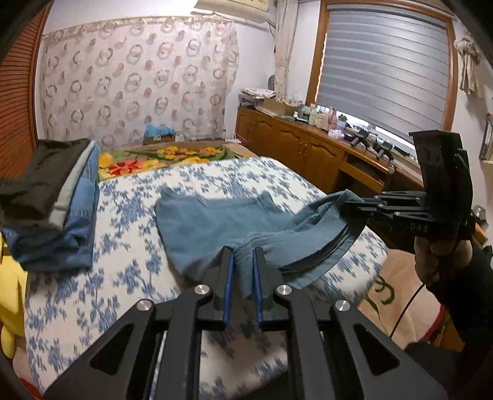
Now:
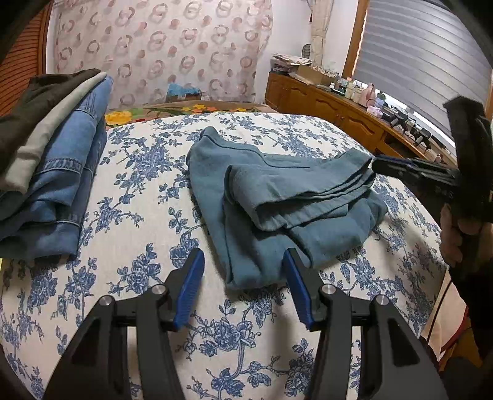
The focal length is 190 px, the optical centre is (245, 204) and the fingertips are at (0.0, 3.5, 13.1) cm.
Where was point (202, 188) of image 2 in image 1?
[163, 226]
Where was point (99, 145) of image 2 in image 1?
[96, 197]
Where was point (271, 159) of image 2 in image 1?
[211, 203]
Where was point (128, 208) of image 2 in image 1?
[120, 240]
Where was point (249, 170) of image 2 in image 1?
[192, 212]
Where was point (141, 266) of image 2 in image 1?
[131, 271]
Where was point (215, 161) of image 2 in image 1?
[170, 209]
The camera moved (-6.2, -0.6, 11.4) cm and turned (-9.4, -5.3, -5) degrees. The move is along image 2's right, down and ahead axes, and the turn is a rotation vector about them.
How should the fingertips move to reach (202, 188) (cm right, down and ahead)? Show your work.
Same point in image 1: (163, 226)
Lens distortion: too large to triangulate
Depth ≈ 16.6 cm
Right of the camera = (x - centre x) · depth / focal length = (202 - 245) · 16.6 / 190 = -3.8 cm
Down from the camera = (y - centre y) · depth / focal length = (188 - 204) · 16.6 / 190 = -1.4 cm
From the fingertips = (right, down, depth) - fingertips = (-3.8, -1.4, 16.6) - (0.0, 3.5, 13.1) = (-3.8, -4.9, 3.5) cm
Is that point where the fingertips would close? no
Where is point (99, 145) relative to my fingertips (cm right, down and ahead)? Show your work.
Same point in image 1: (96, 197)
Lens distortion: too large to triangulate
Depth ≈ 18.8 cm
Right of the camera ≈ -19.4 cm
Down from the camera ≈ -7.8 cm
From the fingertips = (right, down, depth) - fingertips = (-19.4, -7.8, 18.8) - (0.0, 3.5, 13.1) = (-19.4, -11.3, 5.7) cm
Is that point where the fingertips would close? no
